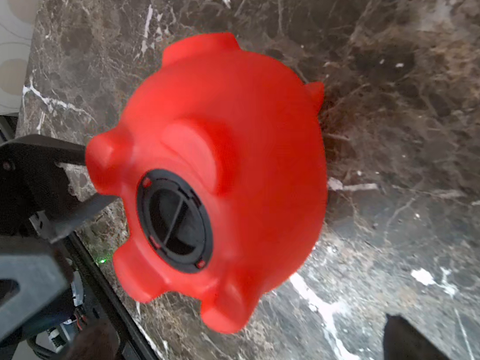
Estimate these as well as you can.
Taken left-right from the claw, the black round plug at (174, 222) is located 0.030 metres to the left.
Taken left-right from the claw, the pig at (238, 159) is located 0.004 metres to the left.
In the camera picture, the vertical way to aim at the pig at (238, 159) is up.
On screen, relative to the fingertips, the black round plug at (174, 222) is higher.
